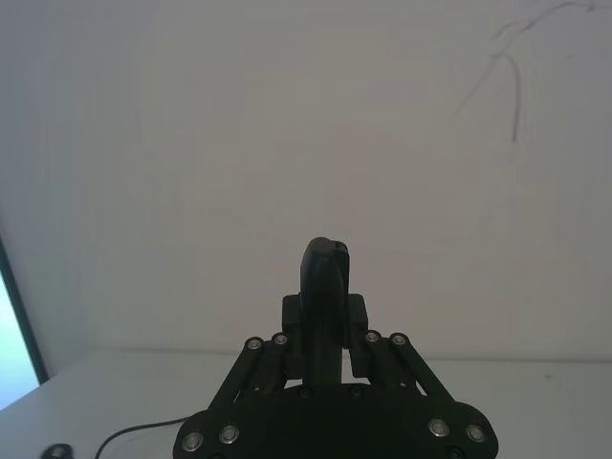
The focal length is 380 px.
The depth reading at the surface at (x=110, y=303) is 654 mm.
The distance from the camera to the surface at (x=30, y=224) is 620 mm.
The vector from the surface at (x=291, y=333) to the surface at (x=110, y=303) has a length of 612 mm.
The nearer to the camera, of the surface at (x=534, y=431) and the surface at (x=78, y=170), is the surface at (x=534, y=431).
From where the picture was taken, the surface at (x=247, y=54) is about 479 mm away.
